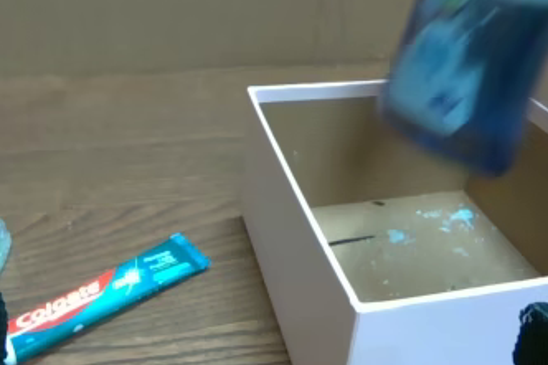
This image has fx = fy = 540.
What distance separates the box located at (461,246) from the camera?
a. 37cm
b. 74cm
a
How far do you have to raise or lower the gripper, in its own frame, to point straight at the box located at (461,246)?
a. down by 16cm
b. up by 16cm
a
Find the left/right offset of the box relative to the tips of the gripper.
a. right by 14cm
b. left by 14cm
a
